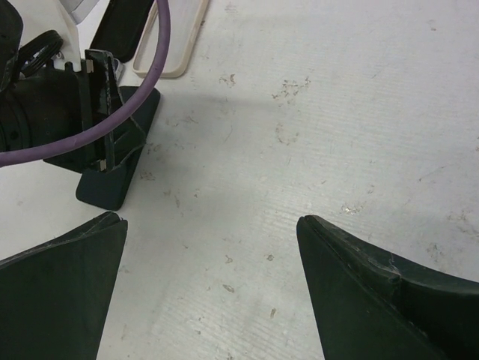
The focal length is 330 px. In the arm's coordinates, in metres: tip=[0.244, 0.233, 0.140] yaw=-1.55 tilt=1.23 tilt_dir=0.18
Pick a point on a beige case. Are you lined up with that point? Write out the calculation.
Beige case: pixel (179, 39)
Where the gripper would land, going straight down: (280, 250)
Error right in the picture ≈ -0.106 m
Error up in the picture ≈ 0.252 m
Picture right, in the arm's axes = (cos(yaw), sin(yaw)) = (cos(-1.55), sin(-1.55)) = (0.021, -1.000)
Picture up, in the arm's axes = (-sin(yaw), cos(yaw)) = (1.000, 0.021)
Move = error right * picture right + error up * picture up = -0.106 * (0.021, -1.000) + 0.252 * (1.000, 0.021) = (0.250, 0.111) m
Target = tip + move = (0.244, 0.233) + (0.250, 0.111) = (0.494, 0.344) m
Length of the move = sqrt(0.250^2 + 0.111^2) = 0.274 m
Lined up (within 0.02 m)? 0.274 >= 0.02, so no
